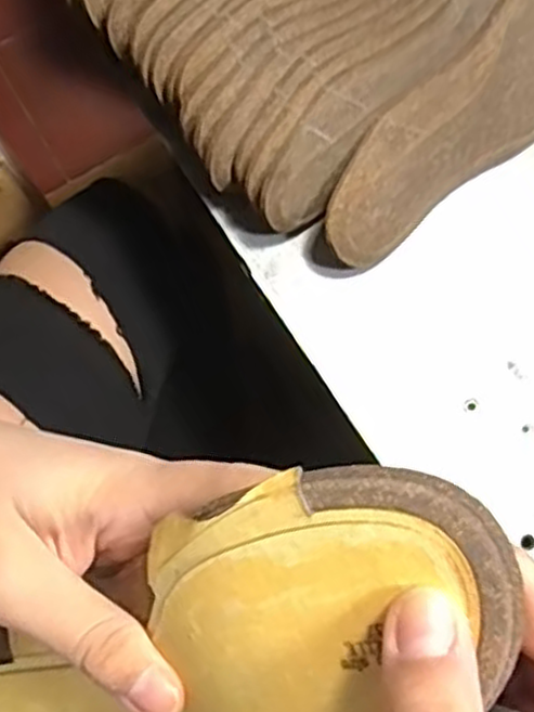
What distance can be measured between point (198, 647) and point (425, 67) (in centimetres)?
36.7

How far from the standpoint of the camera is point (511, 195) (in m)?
0.508

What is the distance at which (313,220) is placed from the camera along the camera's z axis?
19.39 inches

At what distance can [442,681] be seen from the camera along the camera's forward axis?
164 millimetres

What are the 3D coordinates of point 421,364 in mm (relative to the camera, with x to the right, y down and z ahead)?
(94, 5, 489)

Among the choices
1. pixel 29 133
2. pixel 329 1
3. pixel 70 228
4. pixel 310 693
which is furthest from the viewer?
pixel 29 133

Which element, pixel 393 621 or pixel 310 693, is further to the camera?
pixel 310 693

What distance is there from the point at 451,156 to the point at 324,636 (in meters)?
0.364

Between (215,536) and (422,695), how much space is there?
62mm

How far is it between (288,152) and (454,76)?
0.357 feet

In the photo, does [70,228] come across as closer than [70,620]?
No

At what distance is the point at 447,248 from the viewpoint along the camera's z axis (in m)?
0.502

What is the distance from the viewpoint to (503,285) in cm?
49.7

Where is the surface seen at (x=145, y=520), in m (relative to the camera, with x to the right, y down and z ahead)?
(-0.032, 0.044, 0.218)

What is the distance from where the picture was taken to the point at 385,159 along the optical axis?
1.526ft

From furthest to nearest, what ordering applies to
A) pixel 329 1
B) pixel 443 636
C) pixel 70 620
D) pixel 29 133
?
pixel 29 133
pixel 329 1
pixel 70 620
pixel 443 636

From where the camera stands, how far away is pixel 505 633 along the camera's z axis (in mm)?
176

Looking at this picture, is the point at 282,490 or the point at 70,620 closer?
the point at 282,490

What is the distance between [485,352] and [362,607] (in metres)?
0.328

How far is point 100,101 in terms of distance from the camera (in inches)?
40.99

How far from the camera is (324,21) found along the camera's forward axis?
46.9 cm

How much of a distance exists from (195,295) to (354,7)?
0.275 metres

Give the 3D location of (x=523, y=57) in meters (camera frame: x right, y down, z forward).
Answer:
(0.150, -0.174, 0.478)
